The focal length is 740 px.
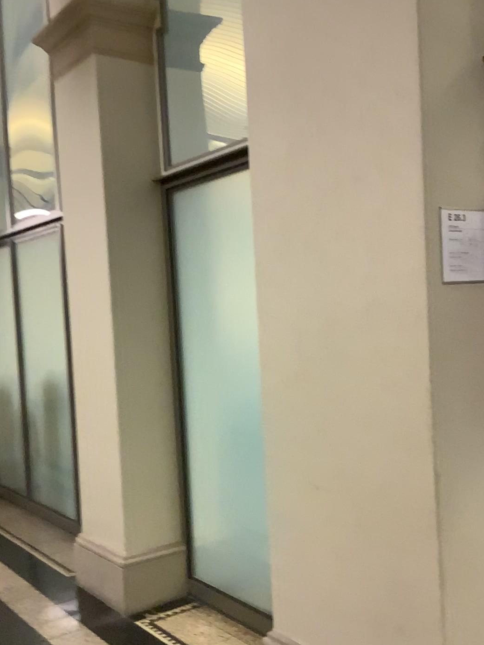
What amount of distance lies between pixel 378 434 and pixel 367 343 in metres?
0.28

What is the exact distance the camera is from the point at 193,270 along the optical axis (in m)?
4.02

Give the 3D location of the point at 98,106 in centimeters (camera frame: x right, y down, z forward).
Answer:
(-74, -111, 387)

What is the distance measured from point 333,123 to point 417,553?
4.39ft

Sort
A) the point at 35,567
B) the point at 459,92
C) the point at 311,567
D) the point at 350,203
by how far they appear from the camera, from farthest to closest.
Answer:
1. the point at 35,567
2. the point at 311,567
3. the point at 350,203
4. the point at 459,92

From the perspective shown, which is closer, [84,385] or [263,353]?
[263,353]

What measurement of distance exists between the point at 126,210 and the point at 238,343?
0.96 m

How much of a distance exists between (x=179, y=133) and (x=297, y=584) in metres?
2.44

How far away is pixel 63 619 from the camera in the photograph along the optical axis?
11.9 ft

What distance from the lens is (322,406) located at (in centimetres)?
248

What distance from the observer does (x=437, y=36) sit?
213 cm

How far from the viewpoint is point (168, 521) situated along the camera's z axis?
3888 millimetres

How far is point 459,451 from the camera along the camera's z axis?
214 centimetres

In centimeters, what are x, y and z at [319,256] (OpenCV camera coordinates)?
(25, -22, 245)

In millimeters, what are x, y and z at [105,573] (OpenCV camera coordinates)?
(-710, 1310, 3840)

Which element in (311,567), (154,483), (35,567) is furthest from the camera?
(35,567)

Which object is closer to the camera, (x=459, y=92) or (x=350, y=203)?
(x=459, y=92)

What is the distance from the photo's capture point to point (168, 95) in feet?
12.8

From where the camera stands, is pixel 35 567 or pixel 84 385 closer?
pixel 84 385

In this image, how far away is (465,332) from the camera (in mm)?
2162

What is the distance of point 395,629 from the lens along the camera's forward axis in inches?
88.1

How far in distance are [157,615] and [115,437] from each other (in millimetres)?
907

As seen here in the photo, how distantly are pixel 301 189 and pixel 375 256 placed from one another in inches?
16.0
